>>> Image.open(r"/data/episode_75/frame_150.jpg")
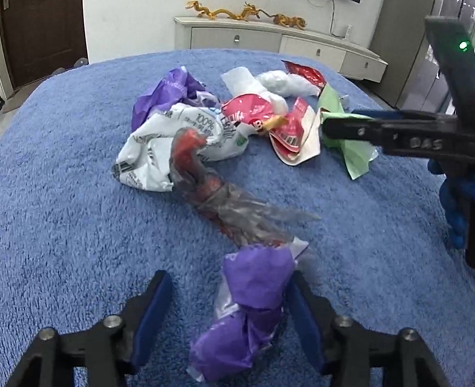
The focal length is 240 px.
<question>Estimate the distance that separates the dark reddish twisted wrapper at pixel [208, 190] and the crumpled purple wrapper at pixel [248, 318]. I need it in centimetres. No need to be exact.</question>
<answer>8 cm</answer>
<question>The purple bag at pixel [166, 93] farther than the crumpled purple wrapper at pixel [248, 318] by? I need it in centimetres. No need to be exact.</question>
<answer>9 cm</answer>
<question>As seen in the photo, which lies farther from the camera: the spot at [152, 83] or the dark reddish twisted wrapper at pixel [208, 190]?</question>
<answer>The spot at [152, 83]</answer>
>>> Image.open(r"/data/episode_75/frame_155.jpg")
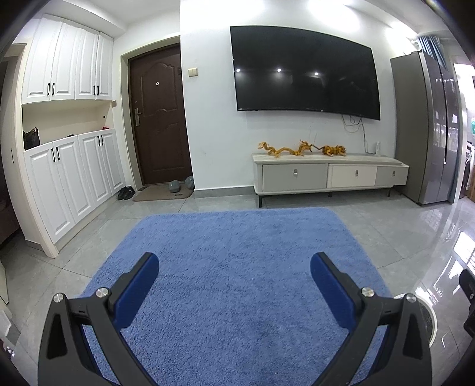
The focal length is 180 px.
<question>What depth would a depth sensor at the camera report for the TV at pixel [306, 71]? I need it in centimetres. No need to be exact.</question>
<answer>125 cm</answer>
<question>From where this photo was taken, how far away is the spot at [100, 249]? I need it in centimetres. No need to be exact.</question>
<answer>112 cm</answer>
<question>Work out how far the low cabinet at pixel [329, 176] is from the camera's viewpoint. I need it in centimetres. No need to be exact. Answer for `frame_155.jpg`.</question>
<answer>143 cm</answer>
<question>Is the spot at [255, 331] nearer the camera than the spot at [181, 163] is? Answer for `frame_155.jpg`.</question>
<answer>Yes</answer>
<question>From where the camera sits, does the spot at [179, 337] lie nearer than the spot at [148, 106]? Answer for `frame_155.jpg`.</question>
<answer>Yes</answer>
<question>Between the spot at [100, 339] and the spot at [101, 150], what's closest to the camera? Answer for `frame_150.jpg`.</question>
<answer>The spot at [100, 339]</answer>
